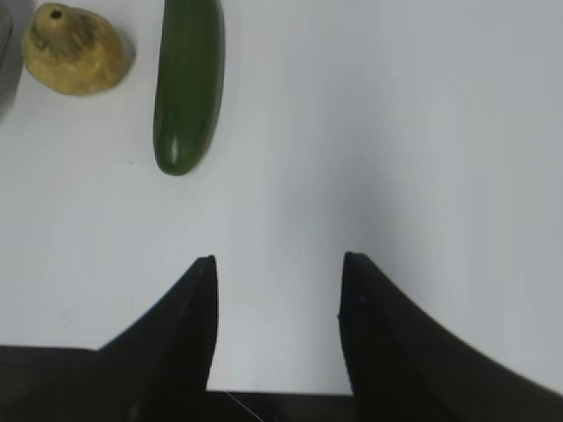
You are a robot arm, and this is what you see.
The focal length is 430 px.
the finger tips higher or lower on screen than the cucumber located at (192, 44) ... Lower
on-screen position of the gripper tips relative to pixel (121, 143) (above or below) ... Below
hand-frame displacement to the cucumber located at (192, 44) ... Left by 6.3 centimeters; up by 4.0 centimeters; forward by 25.9 centimeters
